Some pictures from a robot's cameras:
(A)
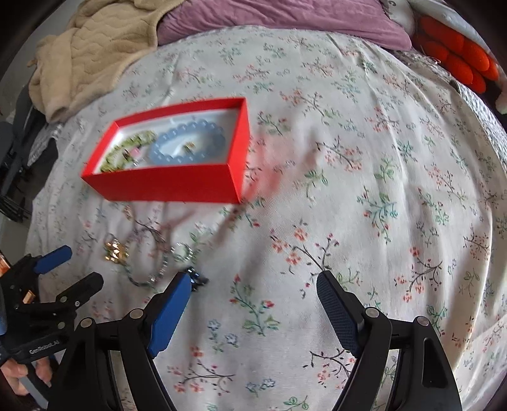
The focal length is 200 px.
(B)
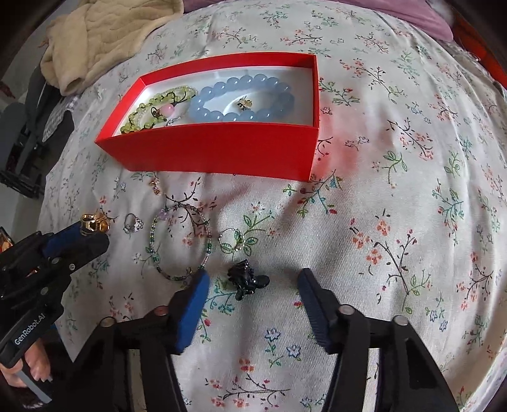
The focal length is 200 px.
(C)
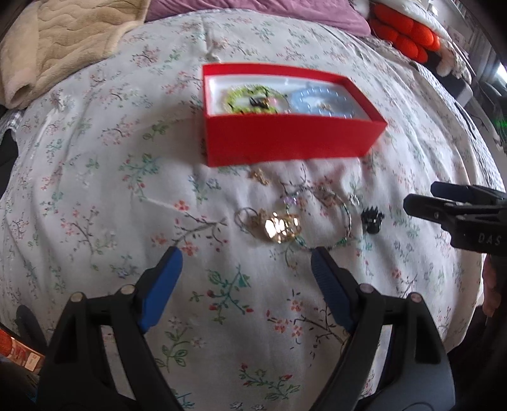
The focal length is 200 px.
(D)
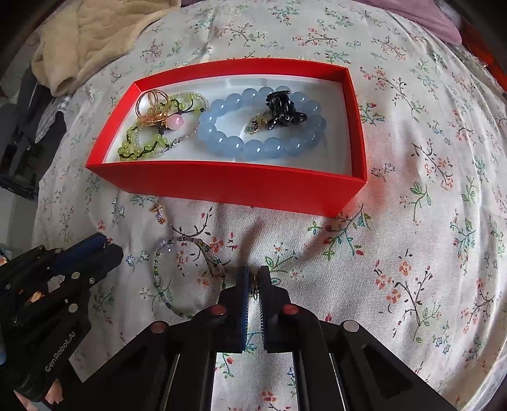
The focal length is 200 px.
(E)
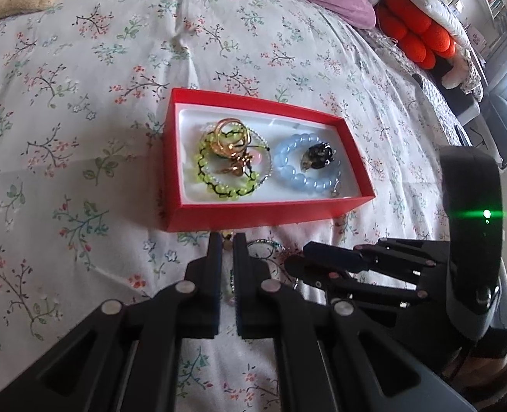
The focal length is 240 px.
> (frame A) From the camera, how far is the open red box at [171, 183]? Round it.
16 centimeters
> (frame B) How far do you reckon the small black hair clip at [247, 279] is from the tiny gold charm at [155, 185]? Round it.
12 centimeters
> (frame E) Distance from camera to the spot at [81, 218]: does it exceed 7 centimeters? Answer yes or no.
yes
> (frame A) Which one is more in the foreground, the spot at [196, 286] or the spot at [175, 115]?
the spot at [196, 286]
